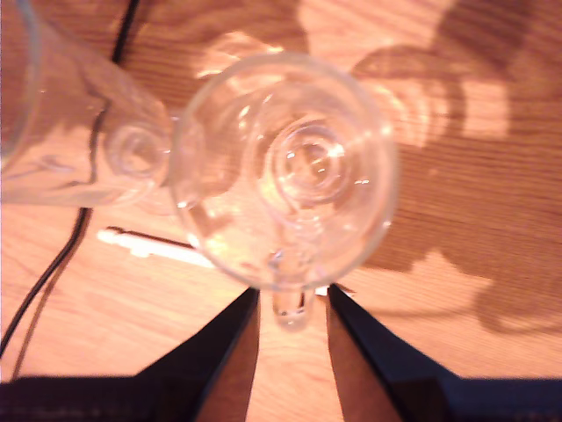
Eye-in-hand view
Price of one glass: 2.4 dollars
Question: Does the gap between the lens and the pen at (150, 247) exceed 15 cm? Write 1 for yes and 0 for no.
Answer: 1

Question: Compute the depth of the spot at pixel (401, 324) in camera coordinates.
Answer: 22.0 cm

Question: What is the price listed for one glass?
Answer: 2.4 dollars

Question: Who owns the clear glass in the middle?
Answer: The photo can't tell me that.

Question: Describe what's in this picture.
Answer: Two clear glass vessels stand on a wood-grain surface with a white pen and a black cable nearby, and dark gripper fingers reach in from the bottom edge.

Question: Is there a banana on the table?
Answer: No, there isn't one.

